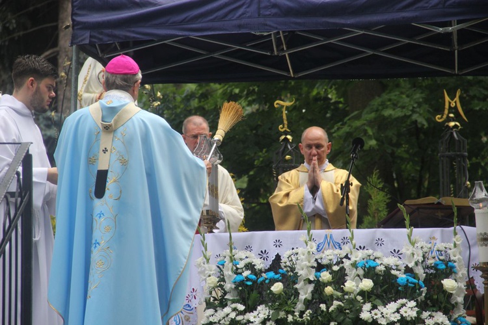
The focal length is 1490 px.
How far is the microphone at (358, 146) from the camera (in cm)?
1093.7
